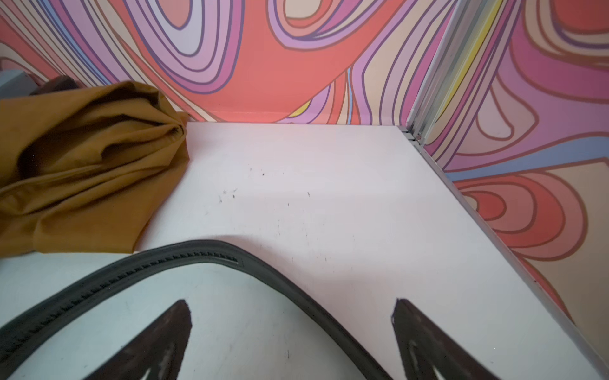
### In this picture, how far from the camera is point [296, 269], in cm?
Roughly 21.5 centimeters from the viewpoint.

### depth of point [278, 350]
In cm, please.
I'd estimate 16.7 centimeters.

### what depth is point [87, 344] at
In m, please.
Looks like 0.163 meters.

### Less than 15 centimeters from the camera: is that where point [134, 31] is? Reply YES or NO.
NO

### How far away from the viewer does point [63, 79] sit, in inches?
Estimated at 14.2 inches.

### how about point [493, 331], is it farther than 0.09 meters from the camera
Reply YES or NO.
YES

